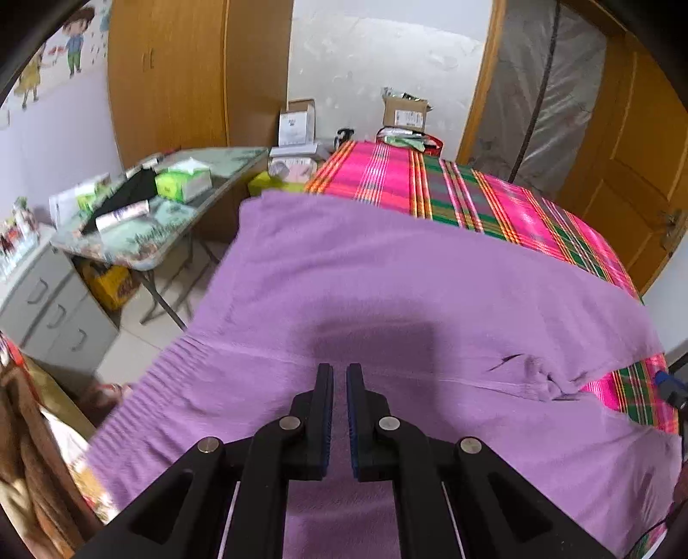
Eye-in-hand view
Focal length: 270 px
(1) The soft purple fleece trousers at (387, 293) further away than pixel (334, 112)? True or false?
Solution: false
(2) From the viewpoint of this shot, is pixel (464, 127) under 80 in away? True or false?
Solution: true
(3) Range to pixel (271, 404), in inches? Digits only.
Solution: 5.6
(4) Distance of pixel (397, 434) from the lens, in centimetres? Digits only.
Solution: 7.3
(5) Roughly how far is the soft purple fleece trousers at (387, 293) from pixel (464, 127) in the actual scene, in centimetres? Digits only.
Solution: 131.8
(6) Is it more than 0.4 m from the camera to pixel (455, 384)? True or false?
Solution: false
